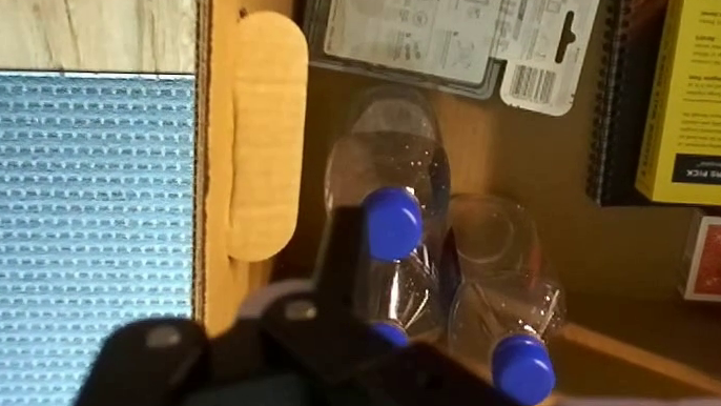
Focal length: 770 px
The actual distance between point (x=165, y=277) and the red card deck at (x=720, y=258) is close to 115.8 centimetres.
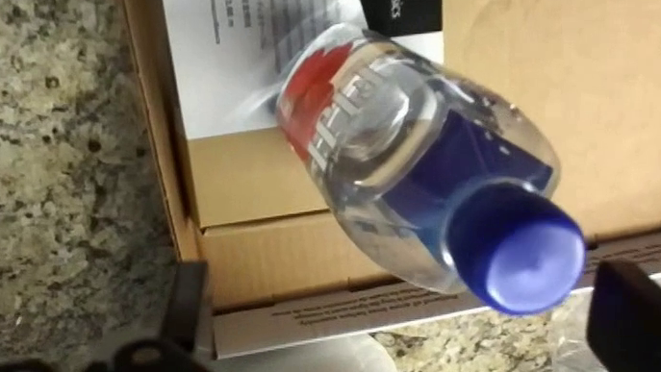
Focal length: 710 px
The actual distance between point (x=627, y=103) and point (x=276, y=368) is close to 24.1 centimetres.
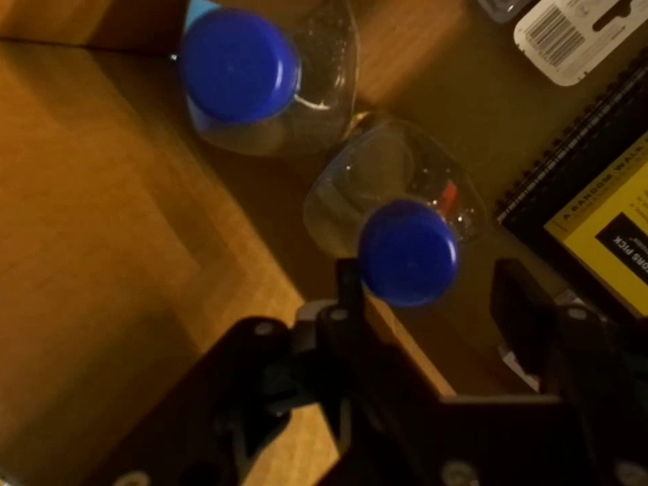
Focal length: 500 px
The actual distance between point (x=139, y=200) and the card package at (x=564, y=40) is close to 23.8 centimetres.
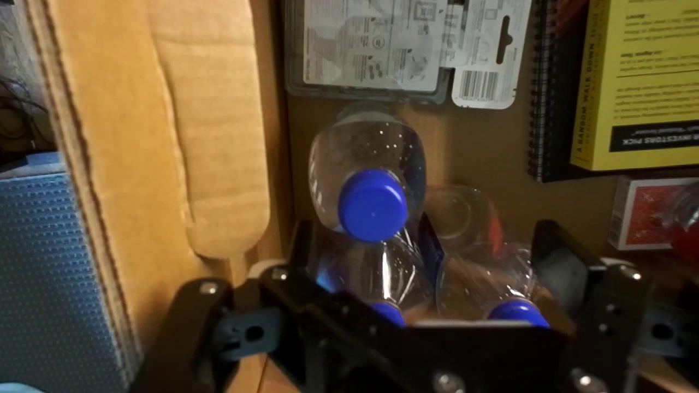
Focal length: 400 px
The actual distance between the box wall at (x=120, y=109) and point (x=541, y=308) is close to 28.6 centimetres.
